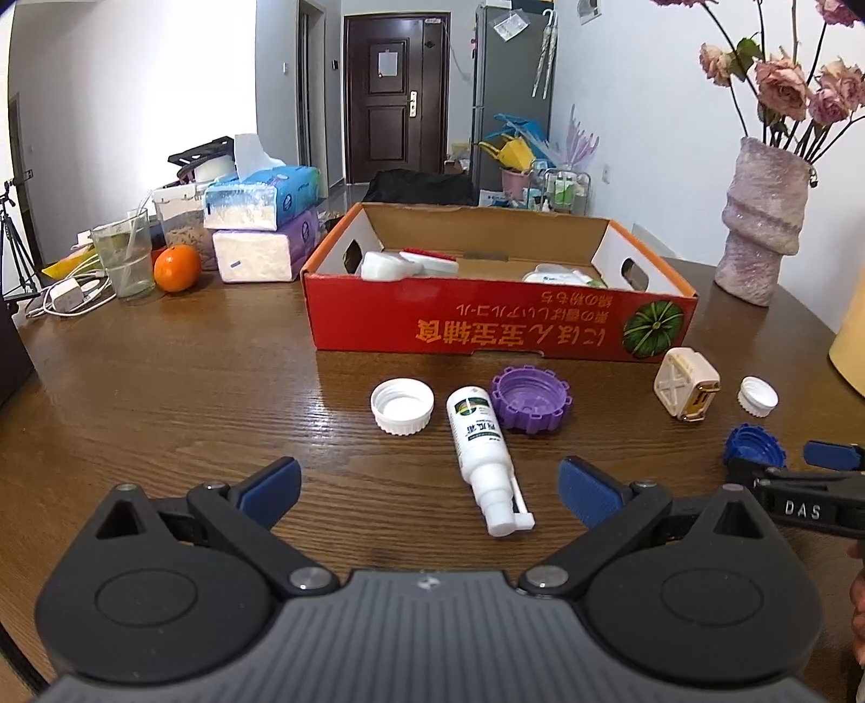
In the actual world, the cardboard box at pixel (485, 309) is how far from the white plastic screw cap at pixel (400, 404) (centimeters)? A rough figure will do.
10cm
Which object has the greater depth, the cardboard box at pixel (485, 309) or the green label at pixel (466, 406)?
the cardboard box
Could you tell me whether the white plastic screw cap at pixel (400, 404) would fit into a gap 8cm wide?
yes
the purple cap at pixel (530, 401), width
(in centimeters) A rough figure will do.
5cm
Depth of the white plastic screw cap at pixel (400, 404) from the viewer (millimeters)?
263mm
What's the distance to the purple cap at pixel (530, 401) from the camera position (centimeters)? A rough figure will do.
27cm
